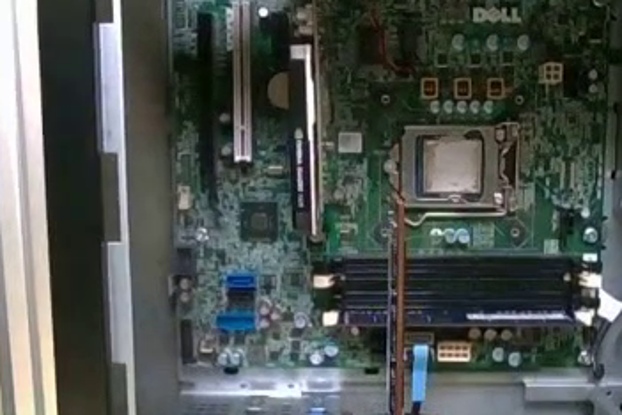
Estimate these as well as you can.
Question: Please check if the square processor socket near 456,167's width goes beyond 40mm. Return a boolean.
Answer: true

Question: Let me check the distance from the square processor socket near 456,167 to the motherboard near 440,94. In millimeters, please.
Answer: 42

